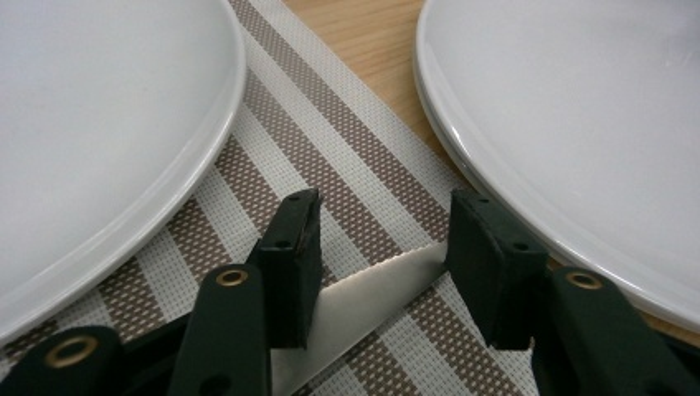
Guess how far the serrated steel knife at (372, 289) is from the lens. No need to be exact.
92 millimetres
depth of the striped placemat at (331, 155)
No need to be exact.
133 millimetres
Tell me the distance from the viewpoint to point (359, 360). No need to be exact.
97 millimetres
